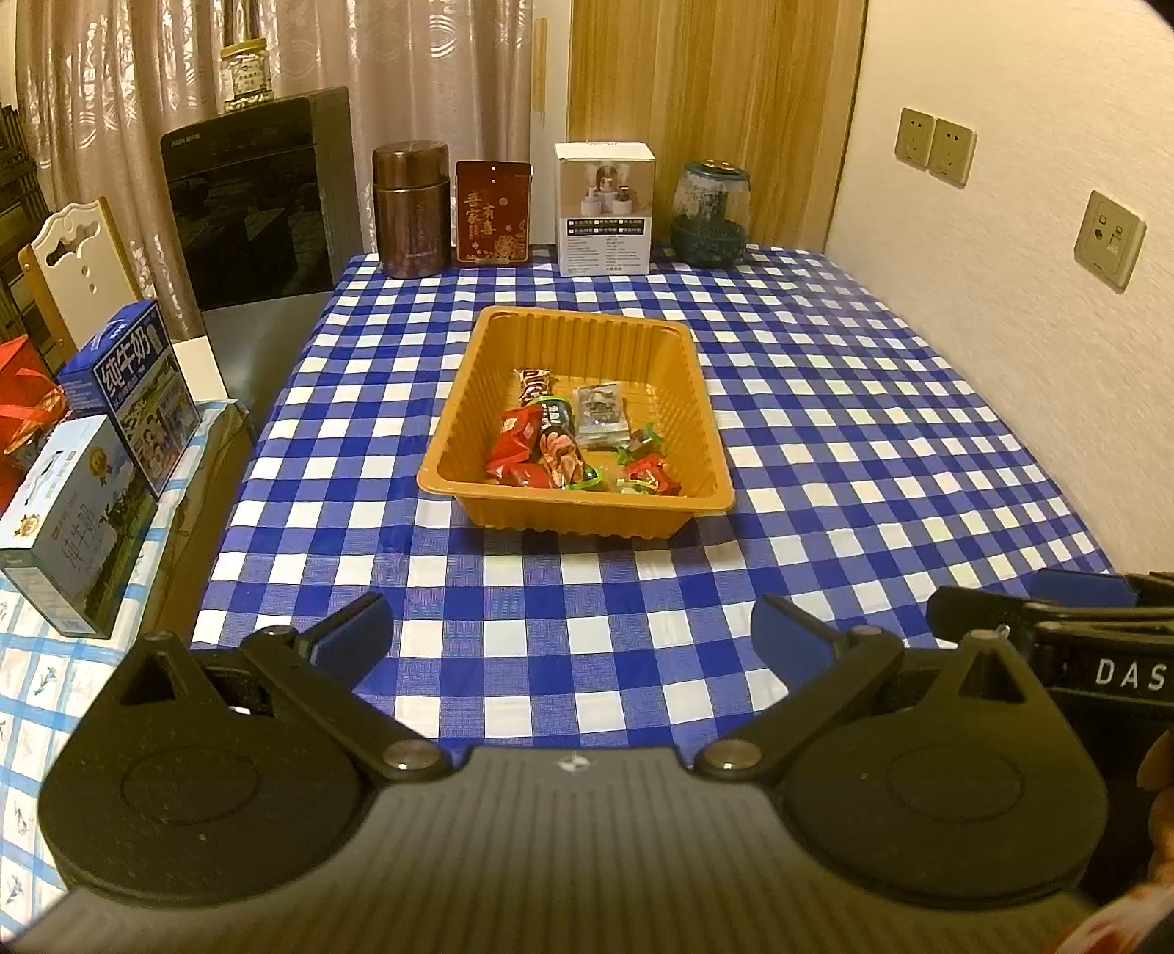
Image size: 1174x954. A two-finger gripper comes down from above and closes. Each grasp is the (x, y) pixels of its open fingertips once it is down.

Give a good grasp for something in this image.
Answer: [[652, 423], [724, 432]]

